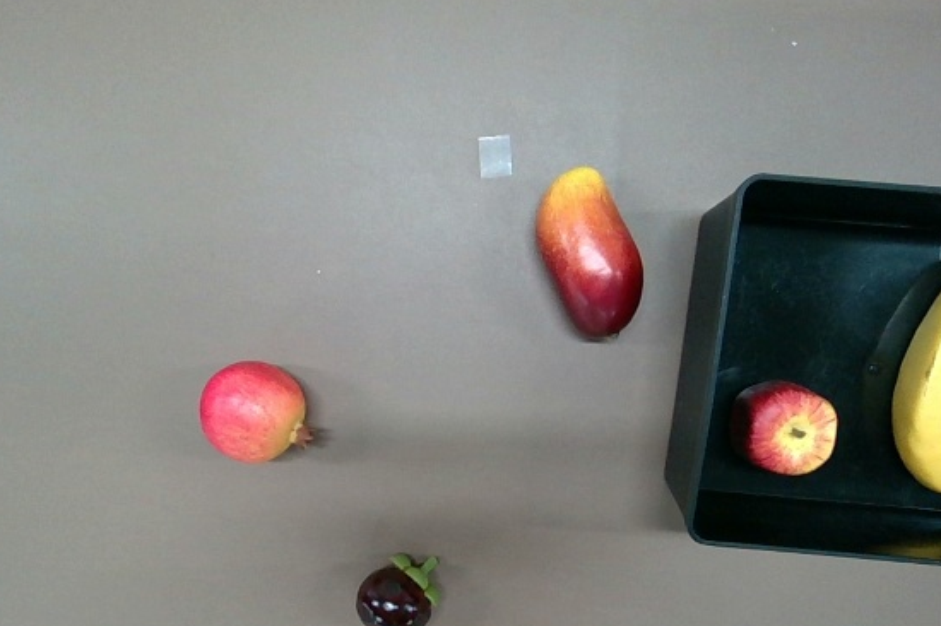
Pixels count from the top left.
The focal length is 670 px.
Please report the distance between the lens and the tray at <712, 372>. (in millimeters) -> about 425 mm
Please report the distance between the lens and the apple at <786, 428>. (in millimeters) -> about 461 mm
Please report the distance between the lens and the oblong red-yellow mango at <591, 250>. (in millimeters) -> about 457 mm
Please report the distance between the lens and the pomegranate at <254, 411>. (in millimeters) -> about 477 mm
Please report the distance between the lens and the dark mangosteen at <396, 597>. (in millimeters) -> about 519 mm
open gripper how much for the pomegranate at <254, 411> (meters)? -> about 0.078 m
